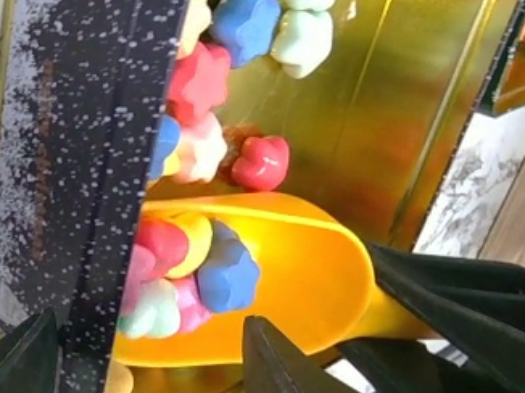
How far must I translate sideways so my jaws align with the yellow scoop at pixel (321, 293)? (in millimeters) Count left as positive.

-58

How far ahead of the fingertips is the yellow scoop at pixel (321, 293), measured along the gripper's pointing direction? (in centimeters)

5.0

